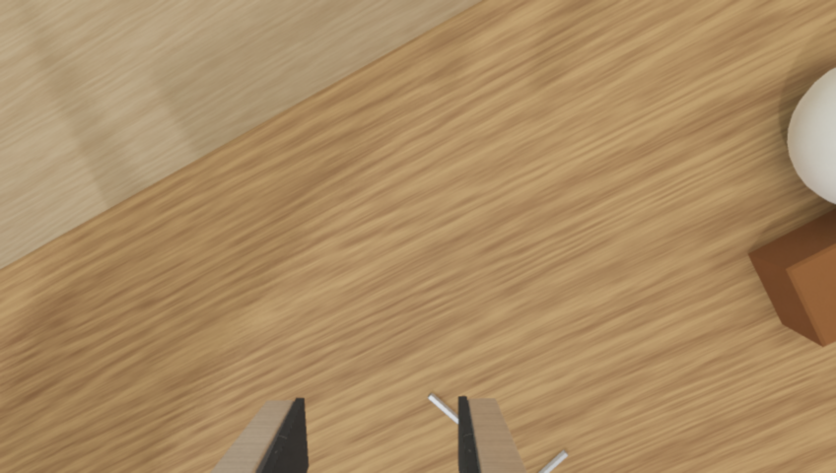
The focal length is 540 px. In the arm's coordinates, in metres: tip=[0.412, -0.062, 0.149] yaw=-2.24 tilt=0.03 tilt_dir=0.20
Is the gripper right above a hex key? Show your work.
Hex key: at (454, 419)
Spot straight below the gripper: (413, 260)
Offset right in the picture ≈ 0.021 m
Offset up in the picture ≈ -0.086 m
Picture right, in the arm's axes = (cos(yaw), sin(yaw)) = (cos(-2.24), sin(-2.24)) = (-0.620, -0.784)
Picture up, in the arm's axes = (-sin(yaw), cos(yaw)) = (0.784, -0.620)
Move = offset right * picture right + offset up * picture up = 0.021 * (-0.620, -0.784) + (-0.086) * (0.784, -0.620) = (-0.080, 0.037) m
Goal = tip + move = (0.412, -0.062) + (-0.080, 0.037) = (0.332, -0.025) m
Distance to move = sqrt((-0.080)^2 + 0.037^2) = 0.088 m
Lined up (within 0.02 m)? 0.088 >= 0.02, so no
